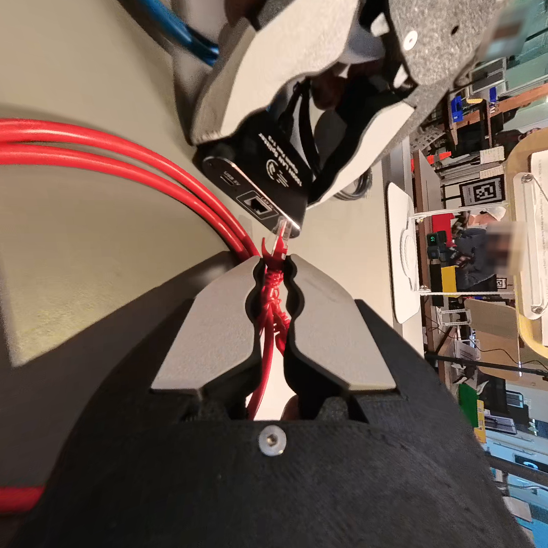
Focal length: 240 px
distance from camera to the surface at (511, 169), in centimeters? 36.2cm
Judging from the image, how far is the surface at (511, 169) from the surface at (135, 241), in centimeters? 51.6cm
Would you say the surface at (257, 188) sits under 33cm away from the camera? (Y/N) Y
